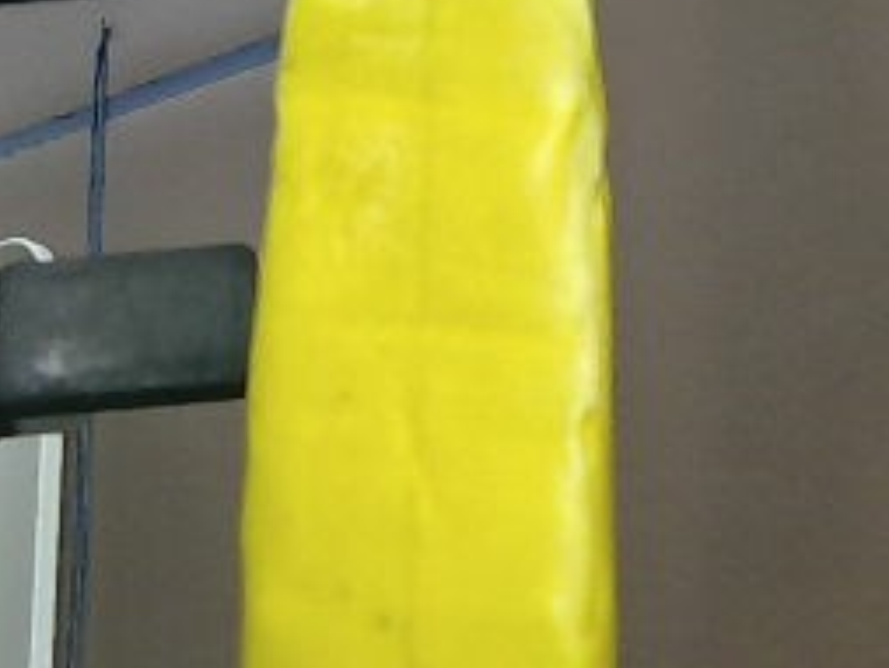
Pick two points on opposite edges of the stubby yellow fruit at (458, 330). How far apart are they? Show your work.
Actual size ≈ 2.8 cm
Edge pixels: (257, 330), (610, 330)
Size in the image = 610 − 257 = 353 px
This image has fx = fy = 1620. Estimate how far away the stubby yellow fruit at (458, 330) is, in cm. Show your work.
Distance from the camera = focal length × actual size ÷ size in the image = 1620 × 2.8 ÷ 353 = 12.8 cm
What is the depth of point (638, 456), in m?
0.435
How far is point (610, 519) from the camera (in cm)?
12.2
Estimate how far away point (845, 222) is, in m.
0.401
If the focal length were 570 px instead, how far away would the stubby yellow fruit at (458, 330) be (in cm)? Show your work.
Distance from the camera = focal length × actual size ÷ size in the image = 570 × 2.8 ÷ 353 = 4.5 cm
